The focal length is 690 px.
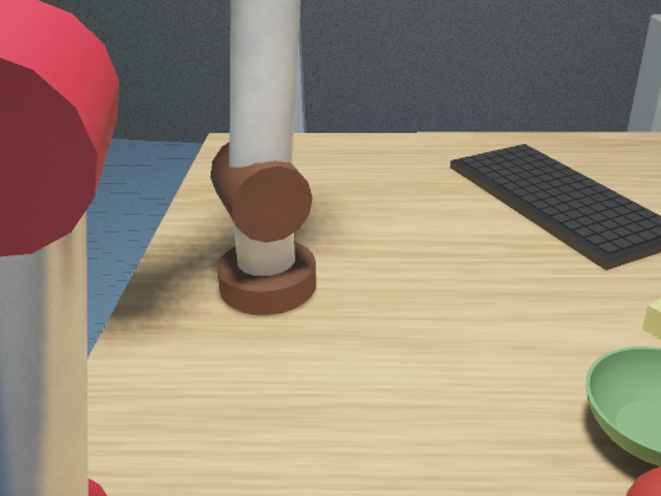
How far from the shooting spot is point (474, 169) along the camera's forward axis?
36.66 inches

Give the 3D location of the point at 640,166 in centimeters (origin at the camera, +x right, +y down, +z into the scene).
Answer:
(43.6, -11.4, 96.0)

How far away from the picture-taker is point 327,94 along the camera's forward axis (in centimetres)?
288.0

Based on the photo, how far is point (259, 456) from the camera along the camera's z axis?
528mm

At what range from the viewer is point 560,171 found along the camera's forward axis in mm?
915

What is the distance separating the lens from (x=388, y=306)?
690 millimetres

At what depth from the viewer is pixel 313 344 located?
64.2cm

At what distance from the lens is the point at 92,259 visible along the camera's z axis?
7.443ft

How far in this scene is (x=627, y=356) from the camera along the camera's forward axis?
56.5 cm

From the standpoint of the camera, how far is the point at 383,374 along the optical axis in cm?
60.4
